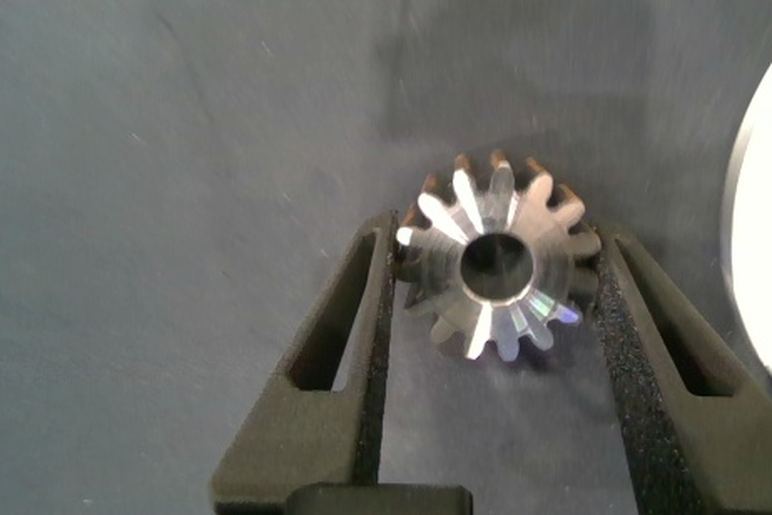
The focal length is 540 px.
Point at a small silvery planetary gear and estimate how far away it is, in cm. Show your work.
Pixel: (492, 253)
Opposite edges: (462, 332), (540, 168)
Apparent size = √((540 - 462)² + (332 - 168)²) = 182 px
Physical size ≈ 4.0 cm
Distance from the camera = focal length × physical size / apparent size = 540 × 4.0 / 182 = 11.9 cm
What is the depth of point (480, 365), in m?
0.146
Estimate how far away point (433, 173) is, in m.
0.129
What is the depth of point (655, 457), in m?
0.080
